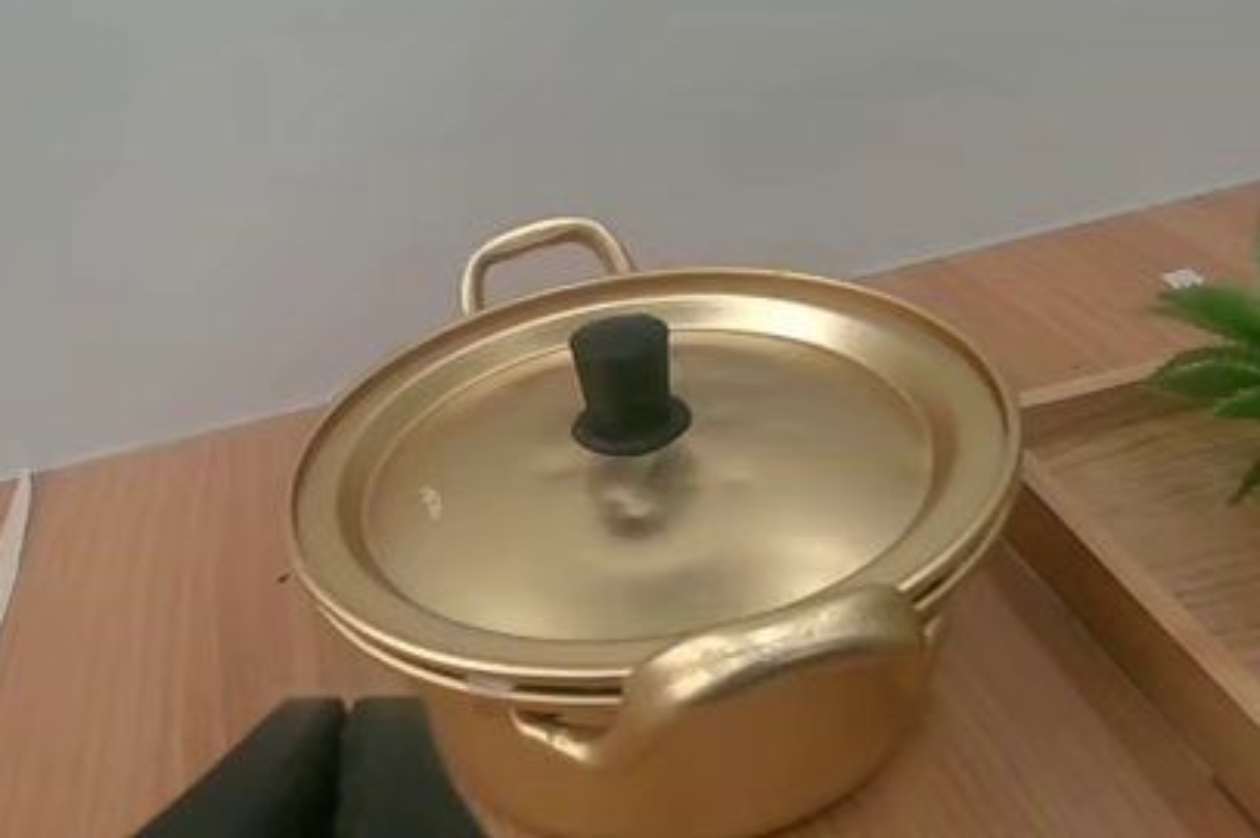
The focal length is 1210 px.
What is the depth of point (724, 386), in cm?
29.9
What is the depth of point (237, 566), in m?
0.42
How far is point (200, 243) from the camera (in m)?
0.46
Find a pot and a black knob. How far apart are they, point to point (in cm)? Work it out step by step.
Pot: pixel (659, 522), depth: about 25.9 cm
Black knob: pixel (631, 414), depth: about 27.8 cm
Difference across the image: about 2.5 cm
Depth difference = 27.8 - 25.9 = 1.9 cm
Distance = sqrt(difference across the image^2 + depth difference^2) = sqrt(2.5^2 + 1.9^2) = 3.1 cm
